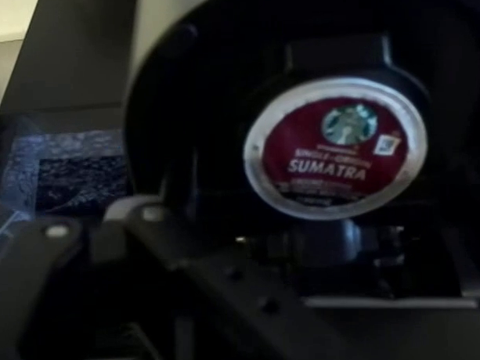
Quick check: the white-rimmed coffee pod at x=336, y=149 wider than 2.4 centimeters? Yes
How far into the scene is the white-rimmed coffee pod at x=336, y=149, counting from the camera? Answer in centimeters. 15.8
